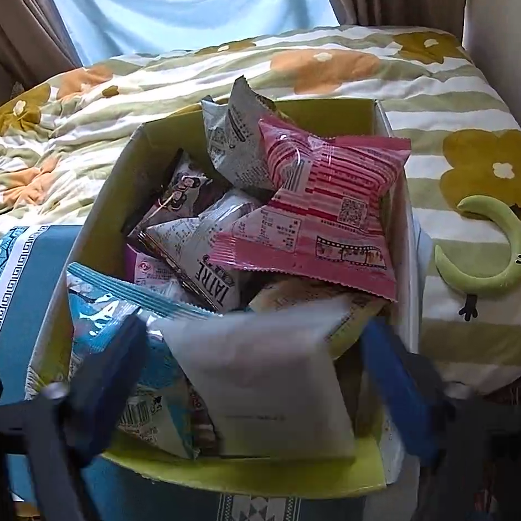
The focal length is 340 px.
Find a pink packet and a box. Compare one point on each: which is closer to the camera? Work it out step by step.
Pink packet: at (318, 228), depth ≈ 18.1 cm
Box: at (377, 464), depth ≈ 13.7 cm
Comparison: 13.7 < 18.1
Closer: box
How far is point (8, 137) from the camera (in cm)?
105.0
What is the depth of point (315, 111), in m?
0.30
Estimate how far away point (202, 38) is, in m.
1.35
